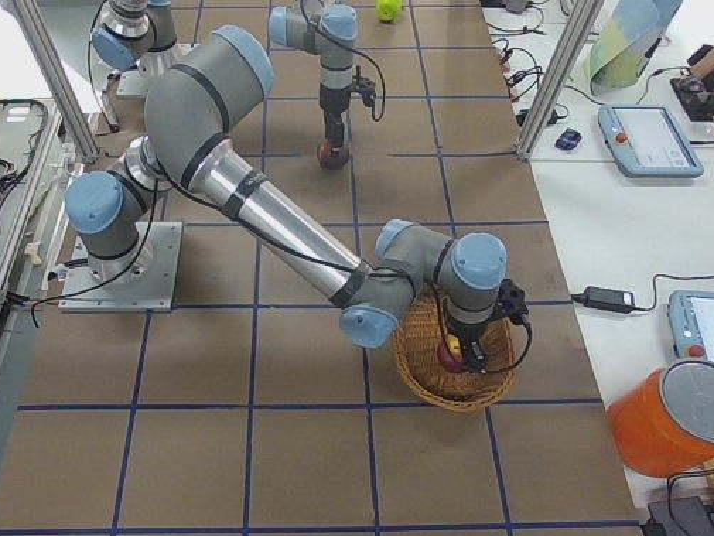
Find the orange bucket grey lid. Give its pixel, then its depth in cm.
(685, 413), 91.4 cm
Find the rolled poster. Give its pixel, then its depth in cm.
(629, 34), 148.6 cm
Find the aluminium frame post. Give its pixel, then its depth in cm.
(576, 30), 110.2 cm
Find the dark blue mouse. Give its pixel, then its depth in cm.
(570, 139), 153.3 cm
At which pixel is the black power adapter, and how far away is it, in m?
(603, 299), 1.255 m
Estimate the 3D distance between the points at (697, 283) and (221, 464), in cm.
123.7
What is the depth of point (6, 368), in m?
2.016
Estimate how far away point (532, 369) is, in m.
1.099
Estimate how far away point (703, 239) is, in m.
1.367
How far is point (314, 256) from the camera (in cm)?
72.8
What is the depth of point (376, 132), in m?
1.467
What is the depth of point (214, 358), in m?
1.120
